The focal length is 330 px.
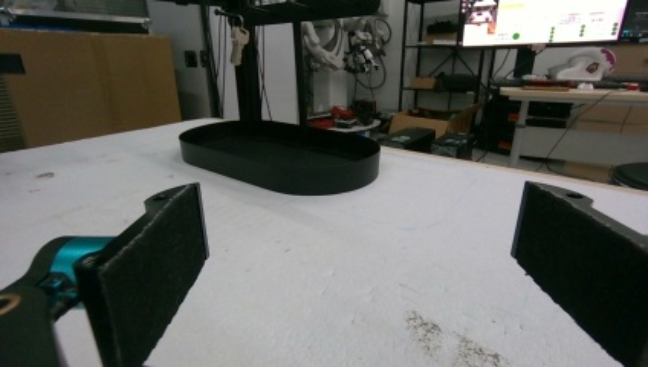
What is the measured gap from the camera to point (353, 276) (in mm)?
213

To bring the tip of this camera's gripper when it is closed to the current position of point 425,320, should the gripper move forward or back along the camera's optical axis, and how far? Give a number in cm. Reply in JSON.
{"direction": "forward", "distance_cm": 6.4}

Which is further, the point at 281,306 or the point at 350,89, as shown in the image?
the point at 350,89

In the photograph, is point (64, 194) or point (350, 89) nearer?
point (64, 194)

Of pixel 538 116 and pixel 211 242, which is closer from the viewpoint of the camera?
pixel 211 242

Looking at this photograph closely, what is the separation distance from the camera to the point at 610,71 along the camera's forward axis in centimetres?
142.8

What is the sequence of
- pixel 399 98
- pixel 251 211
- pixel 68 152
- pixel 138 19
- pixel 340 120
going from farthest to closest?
pixel 399 98, pixel 340 120, pixel 138 19, pixel 68 152, pixel 251 211

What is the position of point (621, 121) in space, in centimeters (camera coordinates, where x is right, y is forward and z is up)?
(147.8, 163.8, 30.6)

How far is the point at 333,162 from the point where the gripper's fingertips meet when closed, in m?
0.314

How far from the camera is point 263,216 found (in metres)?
0.293

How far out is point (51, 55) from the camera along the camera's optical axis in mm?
1144

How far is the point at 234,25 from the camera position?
472 millimetres

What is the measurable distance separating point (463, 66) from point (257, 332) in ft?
10.986

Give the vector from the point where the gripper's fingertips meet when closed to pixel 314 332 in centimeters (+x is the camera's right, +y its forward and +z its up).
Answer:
(-1.4, 5.8, -7.0)

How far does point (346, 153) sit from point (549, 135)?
1.744m

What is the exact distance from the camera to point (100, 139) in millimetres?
569

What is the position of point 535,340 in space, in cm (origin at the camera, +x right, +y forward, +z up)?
(10.5, 16.2, -7.7)

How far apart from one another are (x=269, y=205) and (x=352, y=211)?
7.8cm

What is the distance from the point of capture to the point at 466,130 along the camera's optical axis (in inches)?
105.62

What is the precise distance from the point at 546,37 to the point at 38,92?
1.981 m

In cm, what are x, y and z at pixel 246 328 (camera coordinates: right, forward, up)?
(-4.0, 17.3, -7.6)

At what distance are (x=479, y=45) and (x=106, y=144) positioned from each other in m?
1.601

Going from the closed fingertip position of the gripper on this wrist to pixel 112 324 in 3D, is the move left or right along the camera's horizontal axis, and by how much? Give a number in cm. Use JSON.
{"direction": "left", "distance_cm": 4.4}

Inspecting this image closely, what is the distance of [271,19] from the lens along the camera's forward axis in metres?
0.439

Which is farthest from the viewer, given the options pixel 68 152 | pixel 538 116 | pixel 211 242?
pixel 538 116

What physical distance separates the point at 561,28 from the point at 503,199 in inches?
59.27

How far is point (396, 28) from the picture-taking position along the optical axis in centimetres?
303.5
